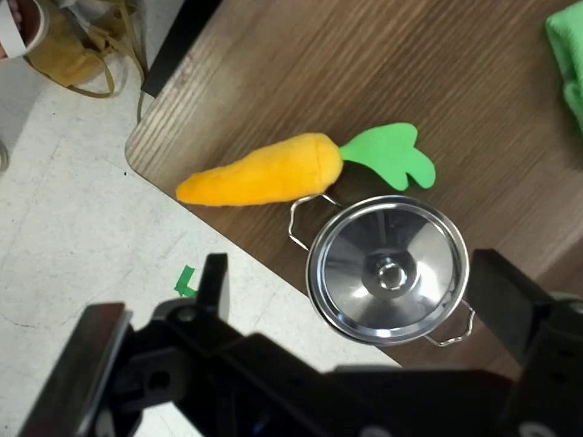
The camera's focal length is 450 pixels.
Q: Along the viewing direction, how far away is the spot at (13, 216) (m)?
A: 1.034 m from the camera.
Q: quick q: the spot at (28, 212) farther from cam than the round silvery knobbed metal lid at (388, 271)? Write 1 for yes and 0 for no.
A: 1
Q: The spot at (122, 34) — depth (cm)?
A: The depth is 90.6 cm.
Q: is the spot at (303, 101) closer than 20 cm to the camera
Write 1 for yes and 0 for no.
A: 0
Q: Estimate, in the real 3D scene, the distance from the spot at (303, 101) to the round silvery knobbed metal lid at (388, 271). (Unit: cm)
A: Somewhere around 12.4 cm.
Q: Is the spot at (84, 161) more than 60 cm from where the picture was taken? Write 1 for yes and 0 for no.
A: 1
